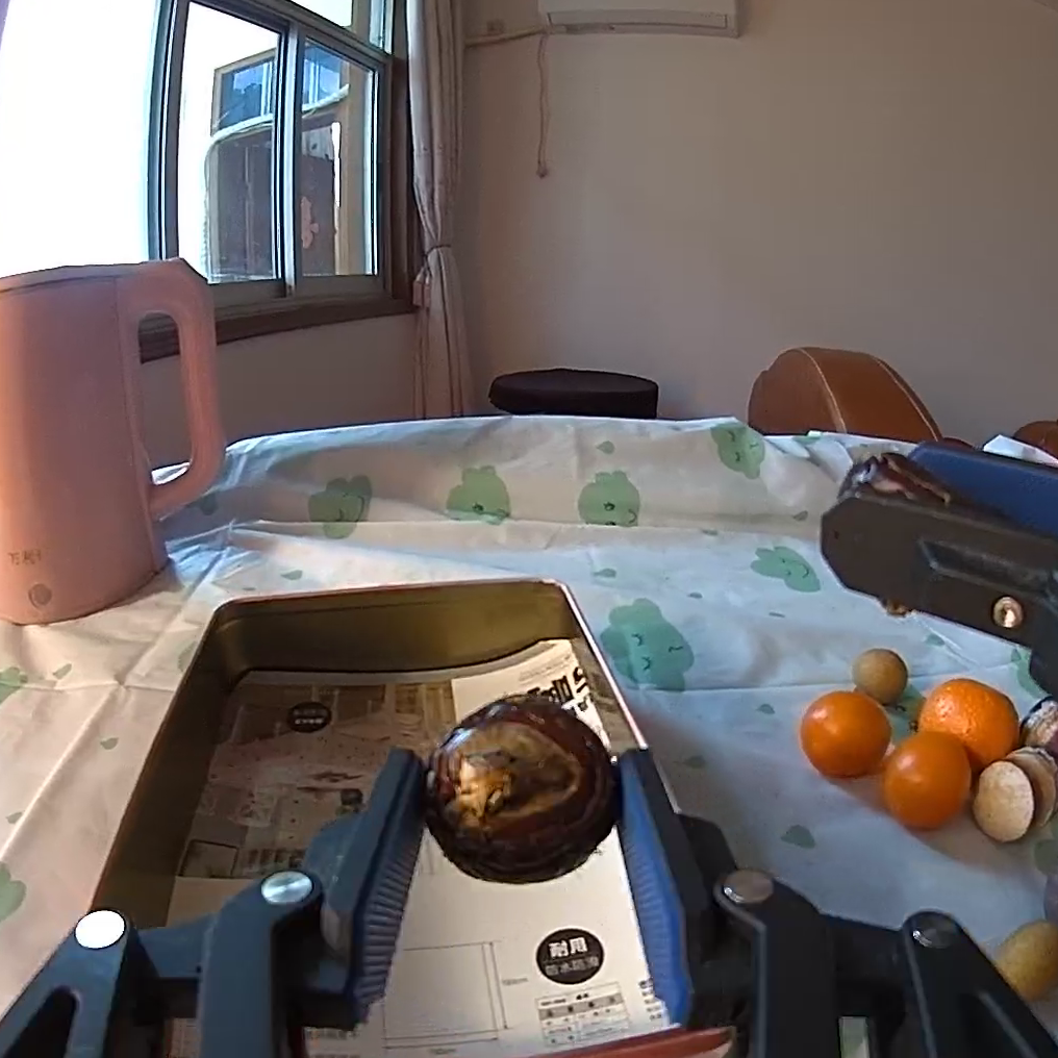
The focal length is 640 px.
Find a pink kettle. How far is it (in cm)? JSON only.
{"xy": [65, 502], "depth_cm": 30.2}
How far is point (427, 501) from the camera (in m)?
0.44
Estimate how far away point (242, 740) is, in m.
0.23
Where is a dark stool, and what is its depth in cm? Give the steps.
Position in the image: (545, 389)
Edges: (490, 389), (657, 395)
Apparent size = sqrt((657 - 490)^2 + (395 - 389)^2) = 167 px
True size: about 56.9 cm
Depth = focal length * true size / apparent size = 640 * 56.9 / 167 = 218.1 cm
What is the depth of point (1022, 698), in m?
0.25
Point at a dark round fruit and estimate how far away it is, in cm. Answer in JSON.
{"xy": [522, 788], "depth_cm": 10.3}
